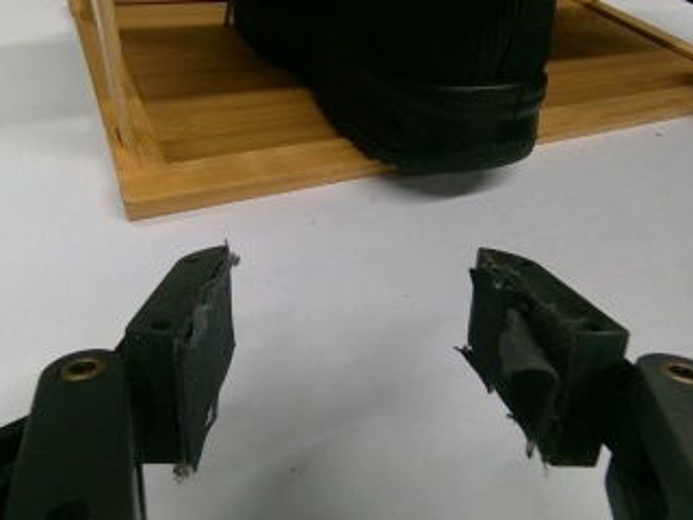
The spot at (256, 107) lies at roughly 24.2 centimetres from the camera.
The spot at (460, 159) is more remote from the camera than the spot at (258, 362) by 5.7 centimetres.
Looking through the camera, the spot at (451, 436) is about 14.1 centimetres away.
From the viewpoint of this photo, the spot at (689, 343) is 18.6 centimetres away.
